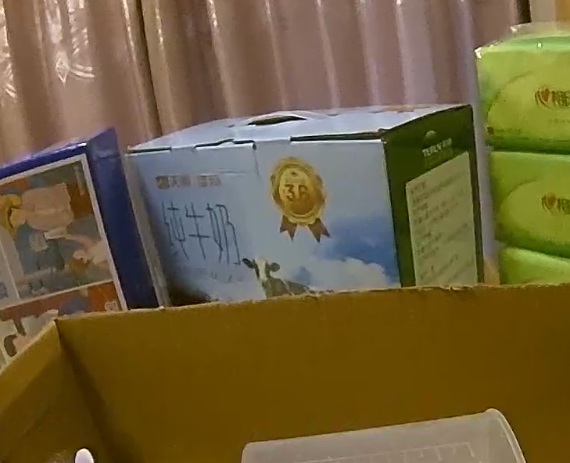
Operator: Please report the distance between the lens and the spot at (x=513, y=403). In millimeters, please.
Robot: It's roughly 290 millimeters from the lens.
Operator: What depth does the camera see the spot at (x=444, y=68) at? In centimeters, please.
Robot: Maybe 125.3 centimeters.
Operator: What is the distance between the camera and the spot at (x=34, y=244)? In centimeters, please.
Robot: 42.6 centimeters or so.
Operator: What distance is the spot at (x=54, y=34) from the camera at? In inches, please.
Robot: Depth: 56.2 inches.
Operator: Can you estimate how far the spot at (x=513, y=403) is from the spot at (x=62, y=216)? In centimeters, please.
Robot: My estimate is 33.8 centimeters.
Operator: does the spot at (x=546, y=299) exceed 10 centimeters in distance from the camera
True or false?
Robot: true
